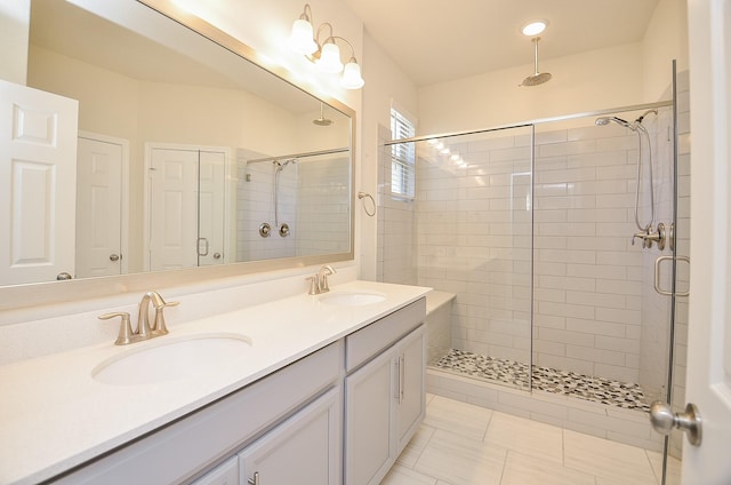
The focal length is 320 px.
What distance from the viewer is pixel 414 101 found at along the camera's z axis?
3.33 metres

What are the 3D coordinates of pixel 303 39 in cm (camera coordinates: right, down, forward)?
(-32, -103, 161)

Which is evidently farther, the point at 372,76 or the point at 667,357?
the point at 372,76

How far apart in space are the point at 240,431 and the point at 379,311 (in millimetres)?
721

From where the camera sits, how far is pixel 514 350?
270cm

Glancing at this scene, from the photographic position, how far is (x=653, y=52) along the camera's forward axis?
225cm

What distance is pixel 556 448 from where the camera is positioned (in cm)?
183

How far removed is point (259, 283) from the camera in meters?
1.52

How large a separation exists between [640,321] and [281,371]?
2.90 m

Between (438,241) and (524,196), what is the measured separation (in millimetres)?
854

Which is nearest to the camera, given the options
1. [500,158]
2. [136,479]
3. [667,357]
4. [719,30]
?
[719,30]

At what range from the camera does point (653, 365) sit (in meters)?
2.17

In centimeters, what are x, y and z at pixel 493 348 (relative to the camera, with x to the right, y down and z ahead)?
(114, 94, 281)

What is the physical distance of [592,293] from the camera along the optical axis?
2.64m

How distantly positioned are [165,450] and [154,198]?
2.72ft

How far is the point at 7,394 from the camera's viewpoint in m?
0.66

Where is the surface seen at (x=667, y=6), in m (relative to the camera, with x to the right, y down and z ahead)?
(1.90, -1.48, 1.99)

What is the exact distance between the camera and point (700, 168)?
526 mm

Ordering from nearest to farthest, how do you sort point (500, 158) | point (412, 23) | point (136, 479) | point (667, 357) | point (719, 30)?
point (719, 30) < point (136, 479) < point (667, 357) < point (412, 23) < point (500, 158)

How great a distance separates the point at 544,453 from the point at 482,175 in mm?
2140

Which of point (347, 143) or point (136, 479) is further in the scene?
point (347, 143)

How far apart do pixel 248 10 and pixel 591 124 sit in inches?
106

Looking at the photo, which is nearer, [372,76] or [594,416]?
[594,416]
